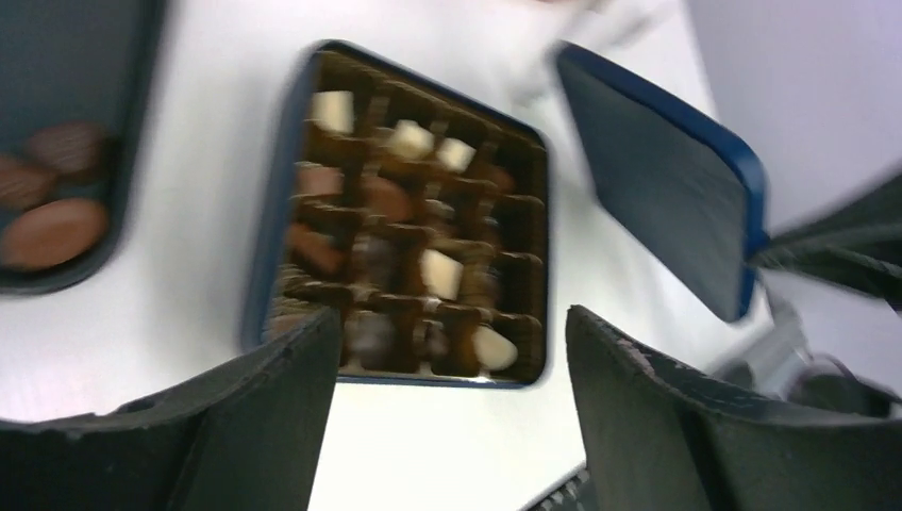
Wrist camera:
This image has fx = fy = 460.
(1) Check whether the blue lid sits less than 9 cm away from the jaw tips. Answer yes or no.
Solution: No
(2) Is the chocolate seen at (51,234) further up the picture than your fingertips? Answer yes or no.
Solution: Yes
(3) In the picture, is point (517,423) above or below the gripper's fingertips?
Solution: Below
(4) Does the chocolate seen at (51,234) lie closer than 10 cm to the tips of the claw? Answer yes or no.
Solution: No
